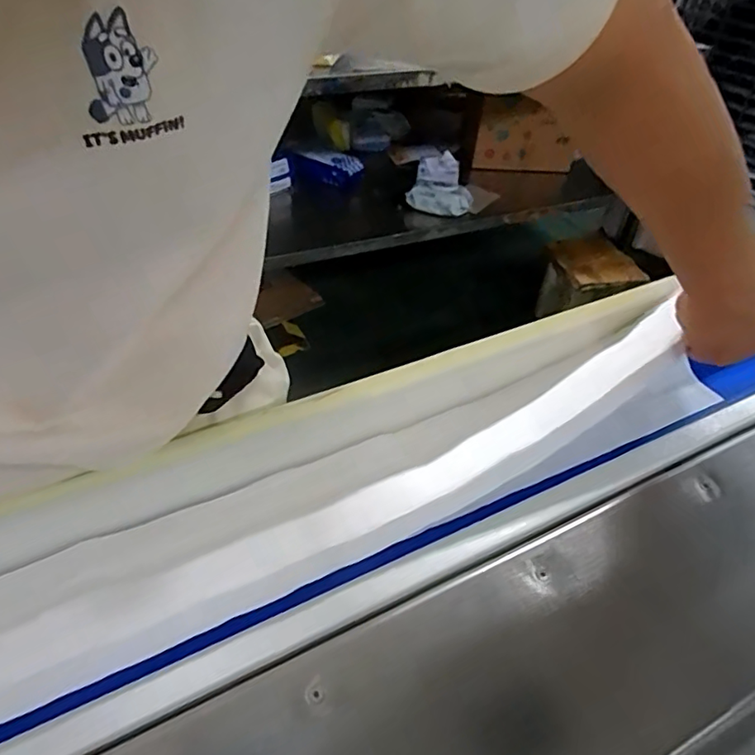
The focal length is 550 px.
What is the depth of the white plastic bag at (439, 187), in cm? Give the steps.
Endpoints: (405, 196), (472, 196)
True size ≈ 21.4 cm
Apparent size = 472 − 405 = 67 px
Depth = focal length × true size / apparent size = 550 × 21.4 / 67 = 175.7 cm
